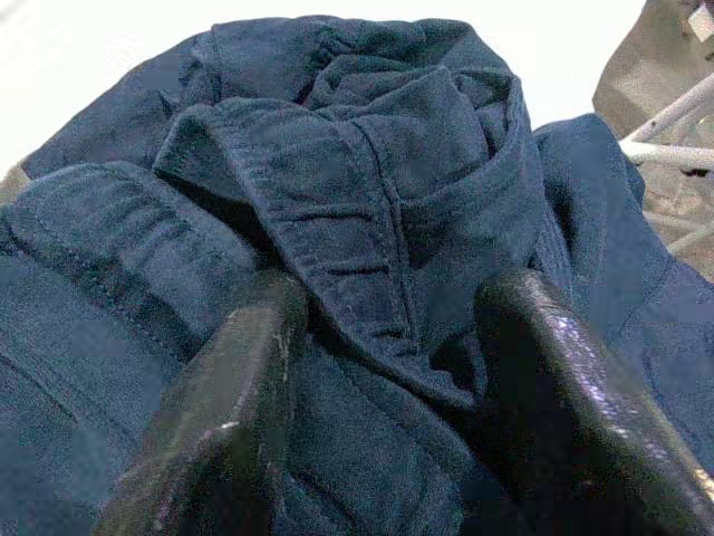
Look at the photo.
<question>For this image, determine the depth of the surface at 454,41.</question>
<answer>17.4 cm</answer>
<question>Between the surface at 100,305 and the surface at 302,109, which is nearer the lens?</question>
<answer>the surface at 100,305</answer>
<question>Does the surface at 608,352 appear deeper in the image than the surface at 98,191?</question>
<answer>no</answer>
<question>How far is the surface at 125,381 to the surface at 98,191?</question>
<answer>4.9 cm</answer>
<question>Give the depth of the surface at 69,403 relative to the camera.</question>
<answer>8.9 cm</answer>
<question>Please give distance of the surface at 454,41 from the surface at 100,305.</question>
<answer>15.4 cm</answer>
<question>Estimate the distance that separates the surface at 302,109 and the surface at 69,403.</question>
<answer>8.9 cm</answer>
